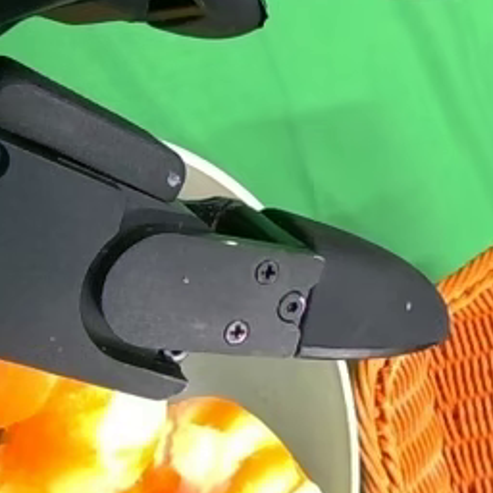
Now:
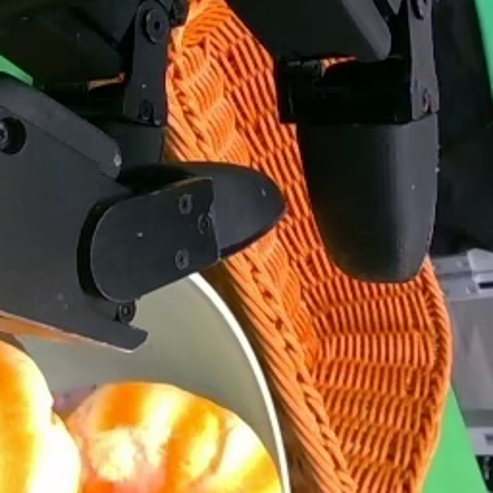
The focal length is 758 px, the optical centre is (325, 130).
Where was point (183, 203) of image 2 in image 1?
on the gripper
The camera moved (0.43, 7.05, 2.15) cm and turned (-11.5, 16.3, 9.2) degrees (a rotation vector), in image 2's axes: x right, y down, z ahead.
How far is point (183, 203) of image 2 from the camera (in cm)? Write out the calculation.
Match in image 1: it moves with the camera, so can't triangulate
Depth ≈ 11.3 cm
